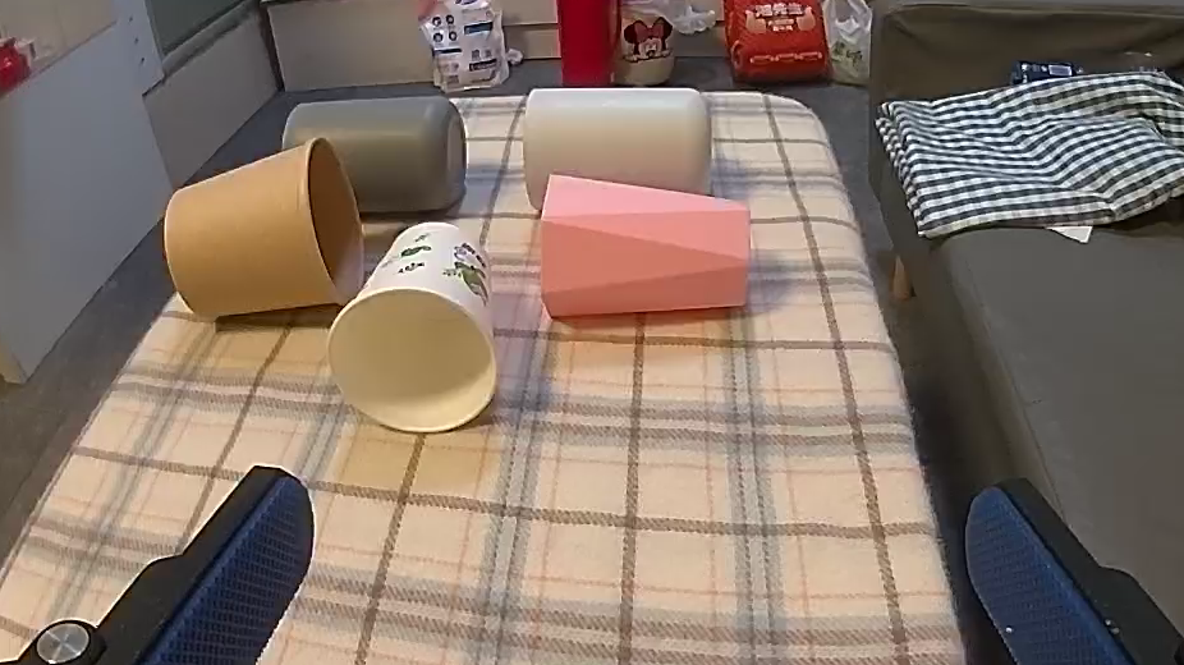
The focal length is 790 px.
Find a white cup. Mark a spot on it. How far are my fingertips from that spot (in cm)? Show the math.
Where the fingertips would meet: pixel (649, 467), depth ≈ 12.9 cm
White cup: pixel (412, 347), depth ≈ 31.7 cm
Ahead = object depth − fingertip depth = 31.7 − 12.9 = 18.8 cm
Right of the fingertips ≈ -9.7 cm
Down from the fingertips ≈ 0.4 cm
Distance = √(ahead² + right² + down²) = √(18.8² + (-9.7)² + 0.4²) = 21.2 cm
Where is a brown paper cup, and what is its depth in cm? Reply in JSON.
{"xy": [262, 237], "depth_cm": 35.5}
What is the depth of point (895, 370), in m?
0.356
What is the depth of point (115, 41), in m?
1.330
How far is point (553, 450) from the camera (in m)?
0.323
